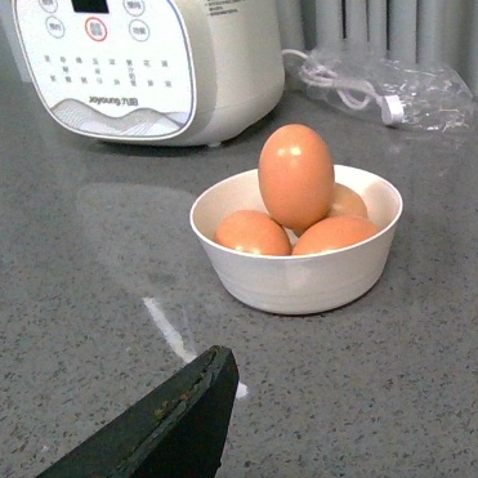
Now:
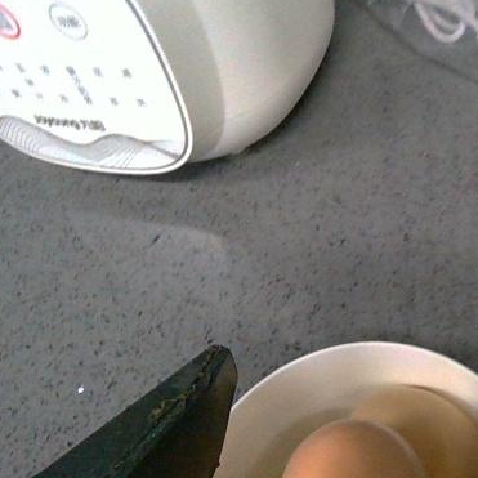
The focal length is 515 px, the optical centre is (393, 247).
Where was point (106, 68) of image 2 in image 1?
[152, 60]
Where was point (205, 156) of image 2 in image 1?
[196, 135]
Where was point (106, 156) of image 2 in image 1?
[131, 126]
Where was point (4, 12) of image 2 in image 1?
[101, 24]
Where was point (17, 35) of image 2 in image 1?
[103, 39]
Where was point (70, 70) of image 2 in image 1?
[128, 61]
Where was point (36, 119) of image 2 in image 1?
[90, 99]
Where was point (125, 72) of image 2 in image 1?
[164, 63]
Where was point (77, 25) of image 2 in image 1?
[144, 32]
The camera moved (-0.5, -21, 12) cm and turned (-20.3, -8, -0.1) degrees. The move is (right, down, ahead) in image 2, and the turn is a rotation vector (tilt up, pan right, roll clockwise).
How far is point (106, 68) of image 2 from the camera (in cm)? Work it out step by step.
Same point in image 1: (152, 60)
Lens distortion: small
Without the rotation = (152, 60) rotated by (20.3, 8, 0.1) degrees = (194, -168)
Disparity in y = -168 - 68 = -236 px
Pixels from centre = -168 - 247 = -415 px
Depth = (focal length * move down - pixels from centre * move ahead) / disparity = (515 * (-21) - (-415) * 12) / (-236) = (-10815 - (-4980)) / (-236) = -5835 / (-236) = 24.7 cm
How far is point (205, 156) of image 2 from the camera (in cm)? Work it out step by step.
Same point in image 1: (196, 135)
Lens distortion: small
Without the rotation = (196, 135) rotated by (20.3, 8, 0.1) degrees = (252, -71)
Disparity in y = -71 - 156 = -227 px
Pixels from centre = -71 - 247 = -318 px
Depth = (focal length * move down - pixels from centre * move ahead) / disparity = (515 * (-21) - (-318) * 12) / (-227) = (-10815 - (-3816)) / (-227) = -6999 / (-227) = 30.8 cm
